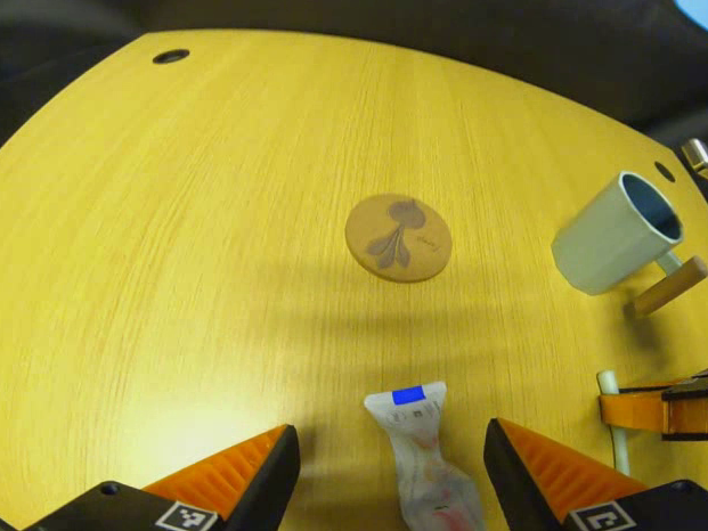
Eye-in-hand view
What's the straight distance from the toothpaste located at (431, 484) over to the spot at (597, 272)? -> 21.6 cm
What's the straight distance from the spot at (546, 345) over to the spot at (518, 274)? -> 6.8 cm
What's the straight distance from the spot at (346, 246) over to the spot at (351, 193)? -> 5.9 cm
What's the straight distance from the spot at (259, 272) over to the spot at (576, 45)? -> 61.8 cm
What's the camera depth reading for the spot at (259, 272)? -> 22.8 cm
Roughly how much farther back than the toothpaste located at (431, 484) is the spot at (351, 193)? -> 12.6 cm
